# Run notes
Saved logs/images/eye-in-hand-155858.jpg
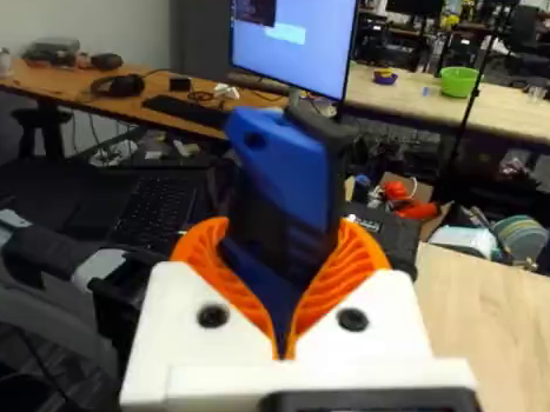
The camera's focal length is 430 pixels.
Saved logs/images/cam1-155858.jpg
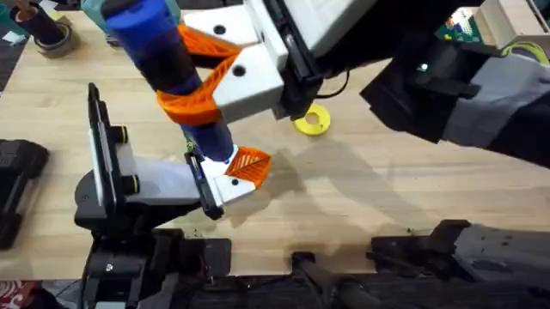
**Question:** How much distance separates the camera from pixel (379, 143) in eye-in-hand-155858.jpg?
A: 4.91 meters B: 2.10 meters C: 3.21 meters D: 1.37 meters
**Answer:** C

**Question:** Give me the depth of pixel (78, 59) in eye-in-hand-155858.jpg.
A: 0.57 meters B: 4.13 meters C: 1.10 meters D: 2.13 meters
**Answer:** D

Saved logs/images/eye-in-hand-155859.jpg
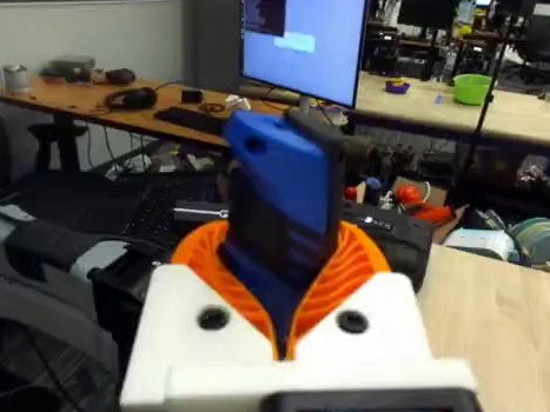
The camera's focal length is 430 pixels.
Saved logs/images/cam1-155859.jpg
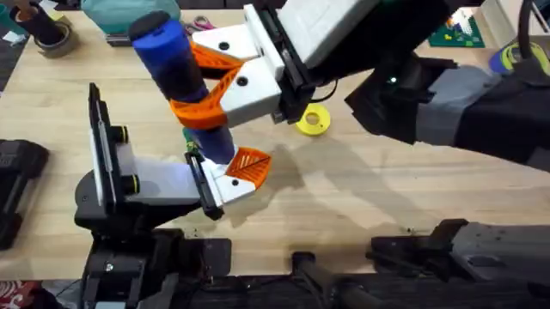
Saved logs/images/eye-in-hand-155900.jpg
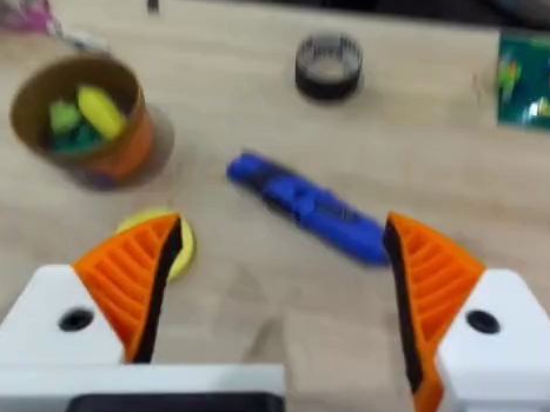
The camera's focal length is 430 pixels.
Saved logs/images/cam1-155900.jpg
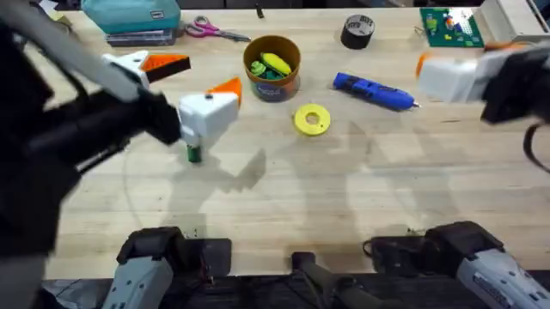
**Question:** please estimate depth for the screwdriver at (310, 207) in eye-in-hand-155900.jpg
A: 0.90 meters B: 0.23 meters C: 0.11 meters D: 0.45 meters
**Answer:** D

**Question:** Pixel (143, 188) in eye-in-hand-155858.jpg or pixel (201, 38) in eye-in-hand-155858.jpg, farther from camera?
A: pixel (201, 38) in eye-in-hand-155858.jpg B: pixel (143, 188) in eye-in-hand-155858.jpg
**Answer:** A

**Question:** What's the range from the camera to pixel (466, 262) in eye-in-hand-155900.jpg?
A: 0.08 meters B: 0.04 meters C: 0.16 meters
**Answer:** C

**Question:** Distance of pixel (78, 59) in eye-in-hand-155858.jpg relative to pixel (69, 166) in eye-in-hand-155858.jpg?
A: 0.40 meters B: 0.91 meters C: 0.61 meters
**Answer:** C

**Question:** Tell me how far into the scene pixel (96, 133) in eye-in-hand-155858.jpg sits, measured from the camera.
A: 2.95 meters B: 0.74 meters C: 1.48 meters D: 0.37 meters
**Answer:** A

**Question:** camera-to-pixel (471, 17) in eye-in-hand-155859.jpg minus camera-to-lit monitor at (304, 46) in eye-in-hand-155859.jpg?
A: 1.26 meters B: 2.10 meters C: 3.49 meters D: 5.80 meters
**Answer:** C

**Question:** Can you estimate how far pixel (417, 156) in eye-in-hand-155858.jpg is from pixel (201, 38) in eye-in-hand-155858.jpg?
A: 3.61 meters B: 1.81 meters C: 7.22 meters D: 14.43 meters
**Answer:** B

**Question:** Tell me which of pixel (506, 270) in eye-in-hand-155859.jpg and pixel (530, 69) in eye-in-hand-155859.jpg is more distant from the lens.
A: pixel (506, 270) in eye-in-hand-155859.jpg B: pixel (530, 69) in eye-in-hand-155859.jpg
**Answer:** B

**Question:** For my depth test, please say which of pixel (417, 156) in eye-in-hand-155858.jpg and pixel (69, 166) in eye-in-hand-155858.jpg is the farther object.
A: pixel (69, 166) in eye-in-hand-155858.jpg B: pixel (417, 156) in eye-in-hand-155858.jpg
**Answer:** B

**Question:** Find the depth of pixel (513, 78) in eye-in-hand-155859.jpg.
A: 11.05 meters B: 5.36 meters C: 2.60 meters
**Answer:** B

